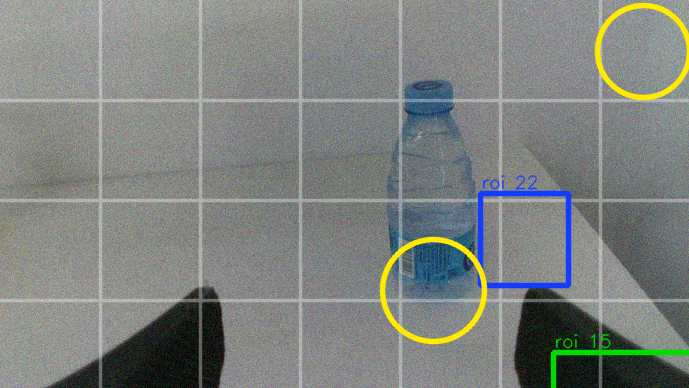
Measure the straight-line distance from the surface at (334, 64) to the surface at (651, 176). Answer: Around 41.0 cm.
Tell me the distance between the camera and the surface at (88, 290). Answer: That's 42.8 cm.
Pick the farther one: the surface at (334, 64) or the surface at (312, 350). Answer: The surface at (334, 64).
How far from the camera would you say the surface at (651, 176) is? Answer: 59.6 cm.
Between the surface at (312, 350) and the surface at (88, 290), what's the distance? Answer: Looks like 21.8 cm.
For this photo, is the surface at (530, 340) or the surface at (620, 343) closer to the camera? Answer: Should be the surface at (620, 343).
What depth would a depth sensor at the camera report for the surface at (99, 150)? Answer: 65.2 cm from the camera.
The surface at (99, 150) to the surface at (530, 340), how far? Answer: About 66.2 cm.
